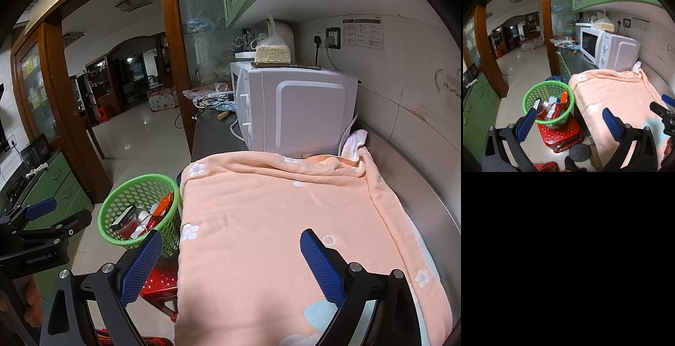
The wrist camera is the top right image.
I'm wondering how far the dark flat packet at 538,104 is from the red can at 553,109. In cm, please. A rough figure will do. 10
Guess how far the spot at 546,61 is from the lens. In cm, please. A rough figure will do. 229
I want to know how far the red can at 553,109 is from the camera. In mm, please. 398
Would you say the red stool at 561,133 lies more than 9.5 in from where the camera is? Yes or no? Yes
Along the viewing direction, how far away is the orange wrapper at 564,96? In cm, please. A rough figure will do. 42
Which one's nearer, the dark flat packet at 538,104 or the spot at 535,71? dark flat packet at 538,104
